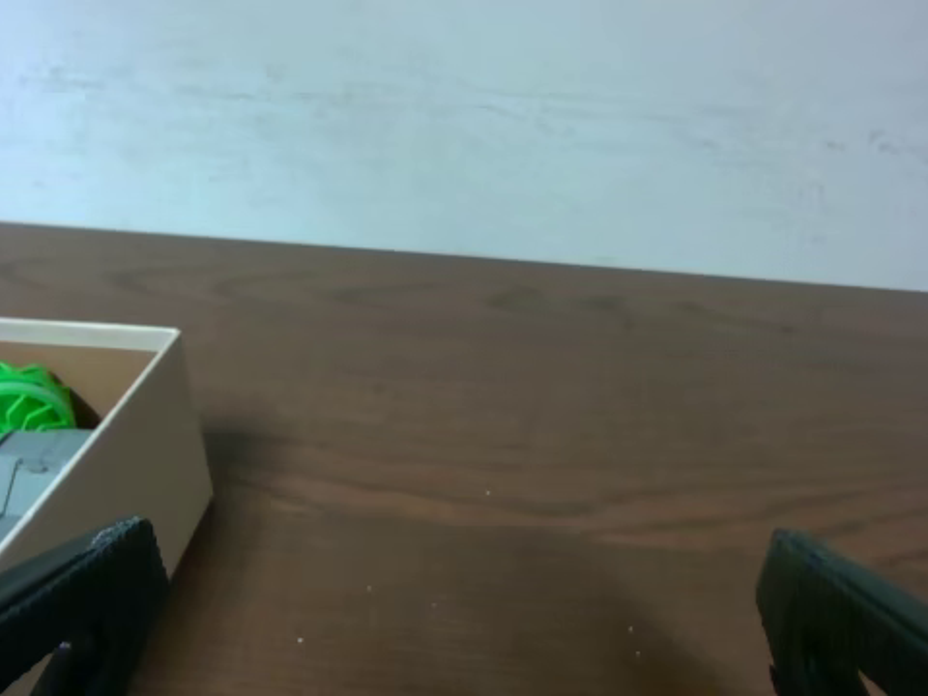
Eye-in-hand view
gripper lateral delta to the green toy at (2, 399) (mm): 190 left
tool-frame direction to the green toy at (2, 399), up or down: down
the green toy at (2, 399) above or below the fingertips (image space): above
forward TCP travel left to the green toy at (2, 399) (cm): 16
